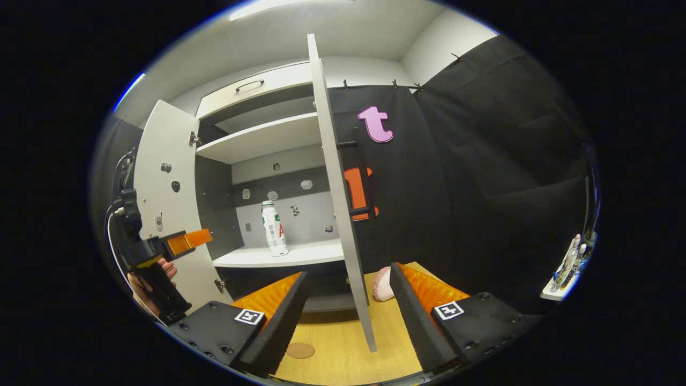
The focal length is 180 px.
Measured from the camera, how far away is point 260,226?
0.77m

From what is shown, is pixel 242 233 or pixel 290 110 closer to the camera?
pixel 290 110

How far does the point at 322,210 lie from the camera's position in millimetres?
796

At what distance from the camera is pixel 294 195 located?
783 mm

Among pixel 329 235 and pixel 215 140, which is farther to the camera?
pixel 329 235

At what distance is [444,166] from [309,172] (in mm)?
806

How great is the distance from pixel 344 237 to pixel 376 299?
77.5cm

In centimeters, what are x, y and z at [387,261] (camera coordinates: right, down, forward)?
(27.3, 45.2, 97.0)

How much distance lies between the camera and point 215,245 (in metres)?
0.51

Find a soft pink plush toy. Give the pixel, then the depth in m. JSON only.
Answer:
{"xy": [381, 284], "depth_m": 0.706}

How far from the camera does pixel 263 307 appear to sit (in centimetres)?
7.9

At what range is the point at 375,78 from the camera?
139.4 cm

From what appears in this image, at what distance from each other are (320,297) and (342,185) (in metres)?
0.57

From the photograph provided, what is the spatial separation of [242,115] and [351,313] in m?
1.00

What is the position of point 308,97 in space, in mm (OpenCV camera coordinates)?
(-130, -415, 526)

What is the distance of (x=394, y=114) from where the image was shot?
966mm

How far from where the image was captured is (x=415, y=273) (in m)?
0.12
